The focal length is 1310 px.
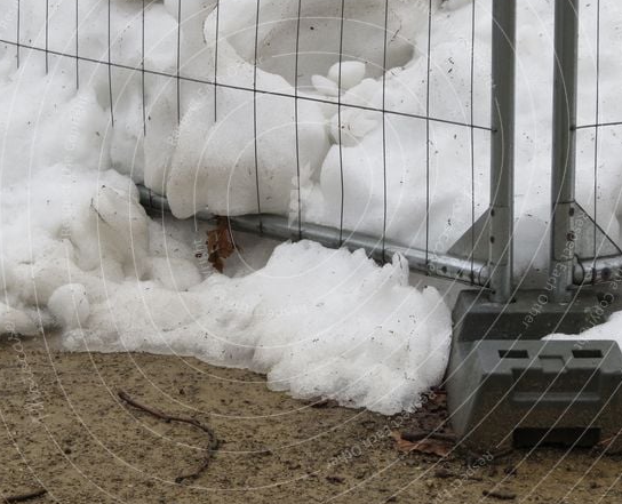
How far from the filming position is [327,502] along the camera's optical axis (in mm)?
2945

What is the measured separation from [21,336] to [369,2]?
156 cm

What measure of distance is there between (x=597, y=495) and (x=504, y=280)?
811 millimetres

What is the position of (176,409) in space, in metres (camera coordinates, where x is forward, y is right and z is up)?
(3.40, -0.35, -0.41)

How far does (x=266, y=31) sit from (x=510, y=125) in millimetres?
1036

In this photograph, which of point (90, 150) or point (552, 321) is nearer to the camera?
point (552, 321)

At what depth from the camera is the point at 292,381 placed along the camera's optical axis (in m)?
3.50

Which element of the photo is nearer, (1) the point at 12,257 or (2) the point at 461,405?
(2) the point at 461,405

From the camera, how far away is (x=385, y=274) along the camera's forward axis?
3738mm

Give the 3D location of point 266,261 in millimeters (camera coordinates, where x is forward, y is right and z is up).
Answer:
(4067, -136, -28)

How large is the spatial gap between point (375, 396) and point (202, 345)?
57cm

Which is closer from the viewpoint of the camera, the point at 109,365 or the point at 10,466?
the point at 10,466

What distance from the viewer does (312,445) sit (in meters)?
3.22

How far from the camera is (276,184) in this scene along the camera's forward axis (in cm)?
408

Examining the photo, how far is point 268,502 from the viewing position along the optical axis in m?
2.94

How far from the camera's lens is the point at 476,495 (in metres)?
2.98

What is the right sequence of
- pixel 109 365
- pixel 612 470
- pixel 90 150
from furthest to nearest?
pixel 90 150, pixel 109 365, pixel 612 470

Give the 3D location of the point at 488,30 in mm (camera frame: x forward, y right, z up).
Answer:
(4137, 561, 700)

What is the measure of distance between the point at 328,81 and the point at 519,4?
66cm

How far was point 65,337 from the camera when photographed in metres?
3.77

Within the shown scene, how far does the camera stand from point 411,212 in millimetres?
3902

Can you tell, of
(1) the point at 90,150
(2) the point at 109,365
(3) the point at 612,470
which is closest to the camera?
(3) the point at 612,470

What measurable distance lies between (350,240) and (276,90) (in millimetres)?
574
